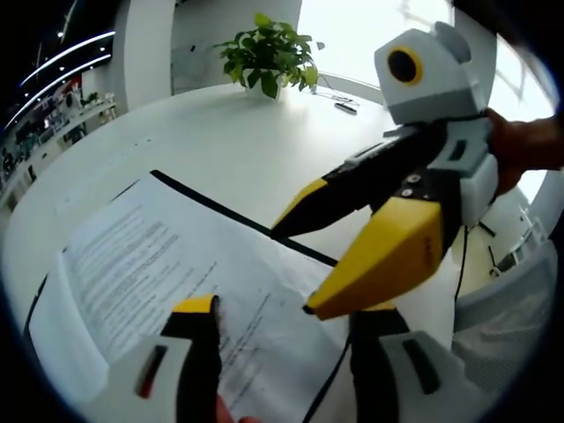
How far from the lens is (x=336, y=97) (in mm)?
941

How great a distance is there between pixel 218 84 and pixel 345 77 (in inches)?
70.56

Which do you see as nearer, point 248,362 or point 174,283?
point 248,362

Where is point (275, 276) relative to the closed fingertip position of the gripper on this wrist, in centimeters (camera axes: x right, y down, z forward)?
(-1.0, -1.0, 1.9)

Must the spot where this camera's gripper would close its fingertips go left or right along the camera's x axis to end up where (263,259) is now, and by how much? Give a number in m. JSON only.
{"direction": "left", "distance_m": 0.021}

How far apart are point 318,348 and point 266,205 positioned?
153mm

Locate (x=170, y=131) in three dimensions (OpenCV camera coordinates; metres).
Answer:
(-0.265, -0.186, 0.345)

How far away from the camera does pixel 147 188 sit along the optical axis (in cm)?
19.8

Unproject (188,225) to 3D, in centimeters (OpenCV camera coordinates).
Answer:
(-9.4, 1.3, 16.5)

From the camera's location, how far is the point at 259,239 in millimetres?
159

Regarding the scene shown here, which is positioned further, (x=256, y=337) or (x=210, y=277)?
(x=210, y=277)

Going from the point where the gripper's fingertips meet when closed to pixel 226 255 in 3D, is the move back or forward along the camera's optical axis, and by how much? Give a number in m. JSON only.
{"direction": "forward", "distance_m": 0.031}

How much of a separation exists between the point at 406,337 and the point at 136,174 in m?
0.353

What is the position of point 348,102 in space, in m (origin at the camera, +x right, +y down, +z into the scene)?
(0.362, -0.614, 0.873)

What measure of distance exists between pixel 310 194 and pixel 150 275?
0.471ft

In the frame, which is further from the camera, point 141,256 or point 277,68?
point 277,68

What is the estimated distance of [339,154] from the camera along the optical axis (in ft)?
1.072

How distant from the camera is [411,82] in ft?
0.244

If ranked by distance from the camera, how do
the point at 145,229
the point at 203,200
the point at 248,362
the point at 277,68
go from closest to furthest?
the point at 248,362
the point at 145,229
the point at 203,200
the point at 277,68

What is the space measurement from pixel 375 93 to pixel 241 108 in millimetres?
1855

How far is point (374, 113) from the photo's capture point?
0.812m

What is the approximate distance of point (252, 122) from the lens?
40.1 cm

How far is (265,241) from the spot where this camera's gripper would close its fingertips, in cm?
5.8

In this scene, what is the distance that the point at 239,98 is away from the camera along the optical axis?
0.623 meters

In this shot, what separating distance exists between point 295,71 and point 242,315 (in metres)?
0.722

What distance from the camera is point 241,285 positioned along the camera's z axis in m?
0.128

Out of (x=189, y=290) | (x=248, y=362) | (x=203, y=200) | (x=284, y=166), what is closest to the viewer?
(x=248, y=362)
